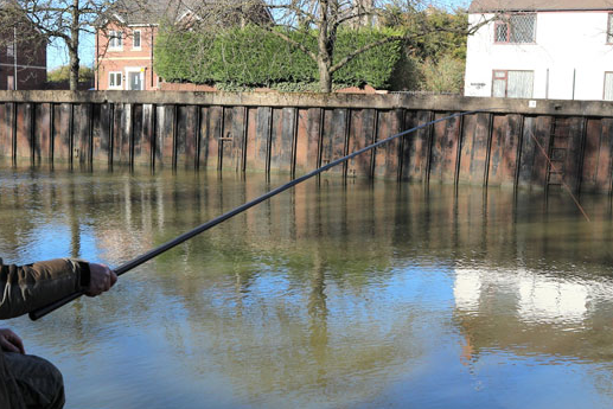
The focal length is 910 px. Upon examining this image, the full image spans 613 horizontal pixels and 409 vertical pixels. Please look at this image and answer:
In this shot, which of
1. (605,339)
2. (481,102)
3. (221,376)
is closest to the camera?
(221,376)

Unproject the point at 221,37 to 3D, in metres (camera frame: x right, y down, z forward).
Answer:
(-2.01, -3.92, 21.62)

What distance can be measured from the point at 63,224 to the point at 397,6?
11917mm

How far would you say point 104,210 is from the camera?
40.3 feet

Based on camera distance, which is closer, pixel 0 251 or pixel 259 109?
pixel 0 251

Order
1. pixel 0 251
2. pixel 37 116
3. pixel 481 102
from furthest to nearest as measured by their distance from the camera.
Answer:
pixel 37 116, pixel 481 102, pixel 0 251

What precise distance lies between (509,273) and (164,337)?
3.87 m

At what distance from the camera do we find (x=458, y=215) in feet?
41.7

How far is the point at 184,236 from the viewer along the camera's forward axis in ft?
12.5

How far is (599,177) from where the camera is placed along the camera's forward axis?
15.5 m

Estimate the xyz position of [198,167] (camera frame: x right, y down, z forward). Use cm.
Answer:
(-217, -73, 1839)

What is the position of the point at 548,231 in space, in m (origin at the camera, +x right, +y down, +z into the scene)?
(3.06, 0.35, 11.49)

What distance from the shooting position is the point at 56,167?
61.2 feet

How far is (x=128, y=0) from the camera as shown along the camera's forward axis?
3124 cm

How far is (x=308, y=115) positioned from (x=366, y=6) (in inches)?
175

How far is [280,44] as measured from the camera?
29.6 m

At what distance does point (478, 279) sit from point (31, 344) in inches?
166

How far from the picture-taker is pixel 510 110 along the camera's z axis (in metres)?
16.1

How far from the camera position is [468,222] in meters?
12.1

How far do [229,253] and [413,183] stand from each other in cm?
761

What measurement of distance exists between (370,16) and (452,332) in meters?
15.3

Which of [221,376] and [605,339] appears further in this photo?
[605,339]

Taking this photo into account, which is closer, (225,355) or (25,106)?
(225,355)
